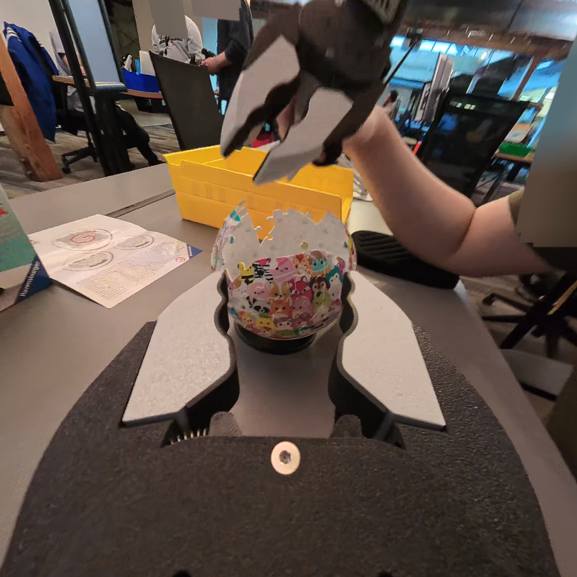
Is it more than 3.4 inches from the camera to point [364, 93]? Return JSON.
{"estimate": true}

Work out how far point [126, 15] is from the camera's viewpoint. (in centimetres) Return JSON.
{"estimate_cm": 468}

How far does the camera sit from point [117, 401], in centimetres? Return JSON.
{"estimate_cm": 6}

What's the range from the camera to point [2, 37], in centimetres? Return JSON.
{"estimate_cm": 176}

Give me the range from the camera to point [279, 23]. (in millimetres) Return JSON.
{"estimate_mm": 172}

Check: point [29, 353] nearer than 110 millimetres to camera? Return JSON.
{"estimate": false}

